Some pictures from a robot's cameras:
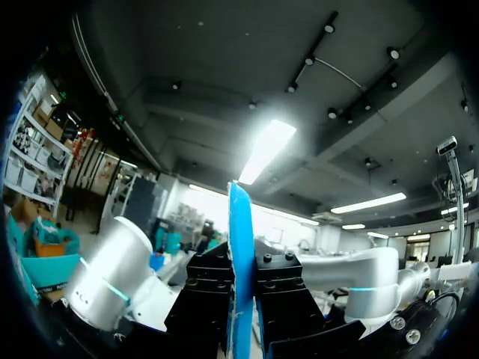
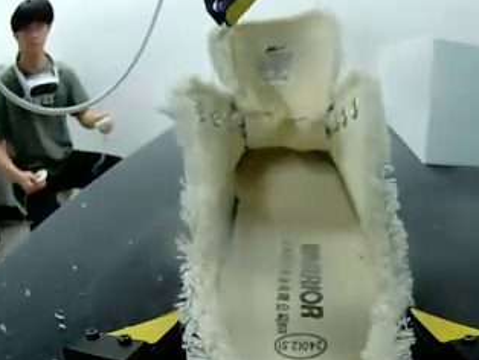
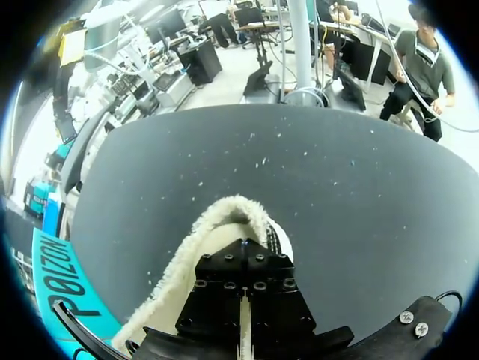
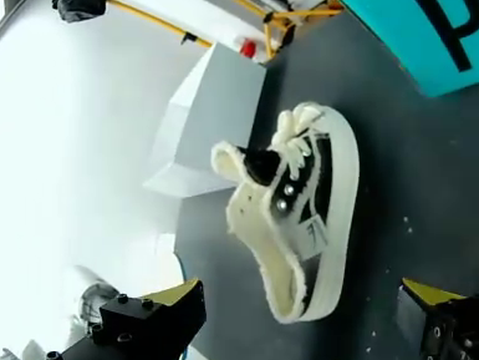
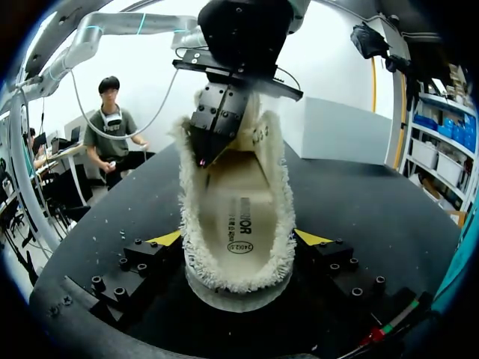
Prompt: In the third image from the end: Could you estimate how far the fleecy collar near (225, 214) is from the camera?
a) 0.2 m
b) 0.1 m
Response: b

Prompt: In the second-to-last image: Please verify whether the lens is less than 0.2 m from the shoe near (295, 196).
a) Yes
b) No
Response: b

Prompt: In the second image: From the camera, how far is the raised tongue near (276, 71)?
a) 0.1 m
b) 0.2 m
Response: b

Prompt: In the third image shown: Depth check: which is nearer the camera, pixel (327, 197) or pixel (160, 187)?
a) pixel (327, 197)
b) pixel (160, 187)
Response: a

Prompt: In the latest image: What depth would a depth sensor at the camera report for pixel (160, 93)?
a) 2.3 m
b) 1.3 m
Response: b

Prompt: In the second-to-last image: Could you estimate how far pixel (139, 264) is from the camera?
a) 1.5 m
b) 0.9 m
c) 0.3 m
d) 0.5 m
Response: a

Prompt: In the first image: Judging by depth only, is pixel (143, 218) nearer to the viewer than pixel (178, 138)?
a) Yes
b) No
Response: a

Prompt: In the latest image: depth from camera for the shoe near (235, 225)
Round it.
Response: 0.1 m

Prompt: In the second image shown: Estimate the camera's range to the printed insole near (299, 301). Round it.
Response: 0.1 m

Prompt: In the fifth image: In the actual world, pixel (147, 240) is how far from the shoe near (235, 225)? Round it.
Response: 0.1 m

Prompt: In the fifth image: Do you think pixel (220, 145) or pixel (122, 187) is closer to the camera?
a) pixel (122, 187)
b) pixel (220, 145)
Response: b

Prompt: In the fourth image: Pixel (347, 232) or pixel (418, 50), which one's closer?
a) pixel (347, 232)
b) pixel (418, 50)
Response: b

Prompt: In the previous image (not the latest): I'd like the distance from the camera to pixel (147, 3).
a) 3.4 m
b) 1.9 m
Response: b

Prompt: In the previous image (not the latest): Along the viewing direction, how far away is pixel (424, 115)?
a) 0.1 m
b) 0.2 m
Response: b

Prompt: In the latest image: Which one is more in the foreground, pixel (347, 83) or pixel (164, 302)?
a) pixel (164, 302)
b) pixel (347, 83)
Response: a

